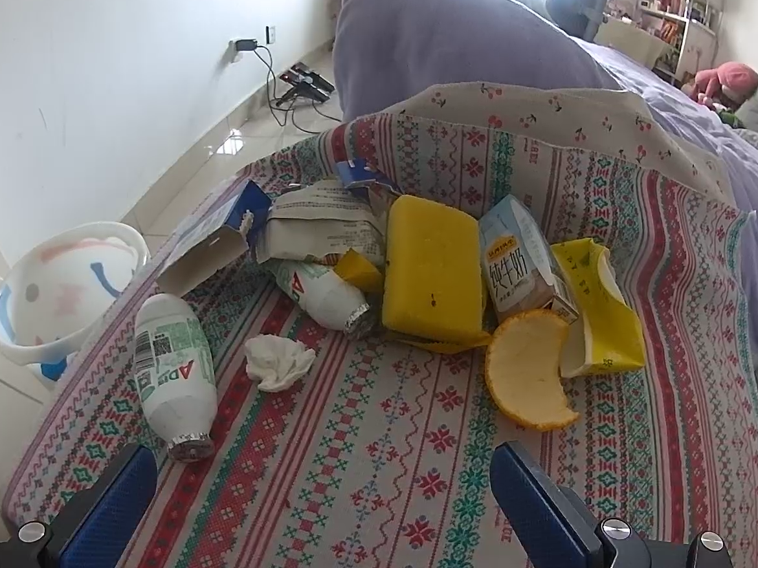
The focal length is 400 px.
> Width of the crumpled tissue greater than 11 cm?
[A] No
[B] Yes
[A]
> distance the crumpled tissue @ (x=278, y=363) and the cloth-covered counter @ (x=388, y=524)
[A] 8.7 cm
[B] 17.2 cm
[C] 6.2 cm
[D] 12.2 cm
[D]
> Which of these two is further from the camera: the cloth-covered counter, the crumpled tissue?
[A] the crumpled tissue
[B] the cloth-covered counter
[A]
